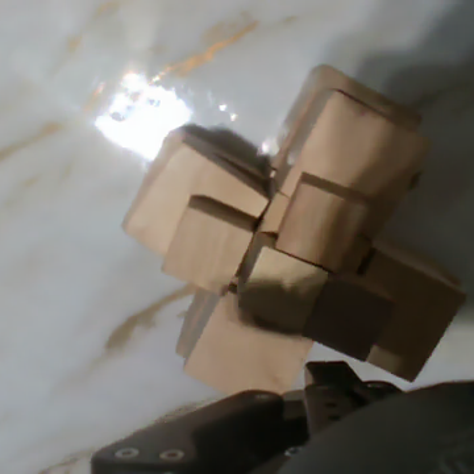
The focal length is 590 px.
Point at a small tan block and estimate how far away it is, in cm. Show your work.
Location: (215, 229)
Opposite edges: (194, 283), (226, 205)
Span in the image = √((226 − 194)² + (283 − 205)²) = 84 px
True span ≈ 3.7 cm
Depth = focal length × true span ÷ span in the image = 590 × 3.7 ÷ 84 = 26.0 cm
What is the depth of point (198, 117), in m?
0.365
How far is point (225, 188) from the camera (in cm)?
26.4
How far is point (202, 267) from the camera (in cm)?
25.7
